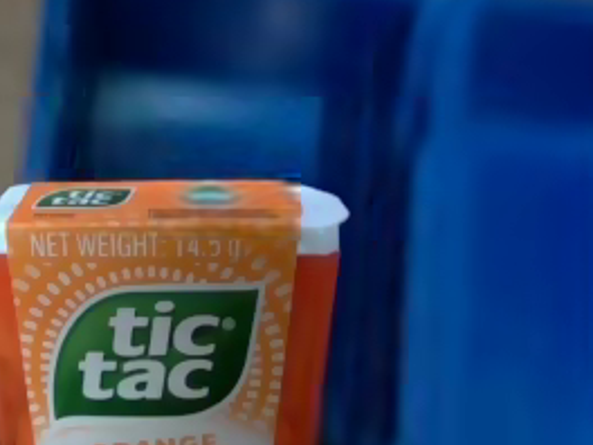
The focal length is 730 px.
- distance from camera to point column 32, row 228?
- 7 cm
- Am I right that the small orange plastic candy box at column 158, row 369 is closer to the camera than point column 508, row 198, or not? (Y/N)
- Y
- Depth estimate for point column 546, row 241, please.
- 29 cm
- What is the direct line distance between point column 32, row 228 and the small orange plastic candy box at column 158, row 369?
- 2 cm
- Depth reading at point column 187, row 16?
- 23 cm
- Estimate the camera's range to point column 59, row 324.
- 7 cm
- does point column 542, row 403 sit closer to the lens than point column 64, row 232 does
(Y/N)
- N
